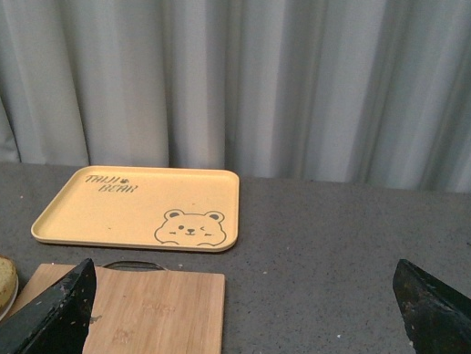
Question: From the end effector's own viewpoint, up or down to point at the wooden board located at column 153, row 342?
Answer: down

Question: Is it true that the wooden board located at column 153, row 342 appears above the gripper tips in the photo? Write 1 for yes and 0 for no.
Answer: 0

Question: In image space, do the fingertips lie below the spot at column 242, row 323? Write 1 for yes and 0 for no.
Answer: 0

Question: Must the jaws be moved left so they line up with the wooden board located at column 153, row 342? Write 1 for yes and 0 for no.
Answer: 1

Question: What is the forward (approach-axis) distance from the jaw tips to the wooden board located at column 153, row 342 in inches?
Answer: 6.4

